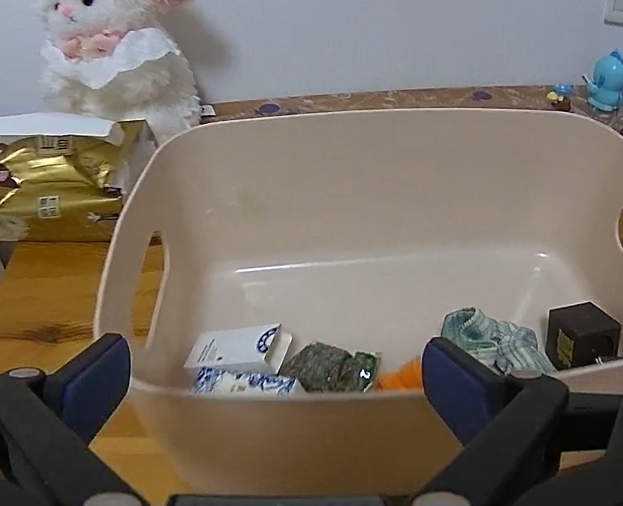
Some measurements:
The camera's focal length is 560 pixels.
Query: How far is pixel x=1, y=364 from where the picture was taken? Roughly is fine.
Result: 34 centimeters.
Query: distance camera pixel x=171, y=474
Roughly is fine.
Result: 29 centimeters.
Query: Estimate the distance between the camera and pixel x=564, y=287. Roughly is fine.
Result: 38 centimeters.
Query: Which of pixel x=473, y=450 and pixel x=447, y=273 is at the greater distance from the camera?
Result: Pixel x=447, y=273.
Query: What depth does the camera see pixel x=493, y=446 at? Roughly is fine.
Result: 8 centimeters.
Query: i need the depth for pixel x=302, y=17
Roughly is fine.
Result: 57 centimeters.
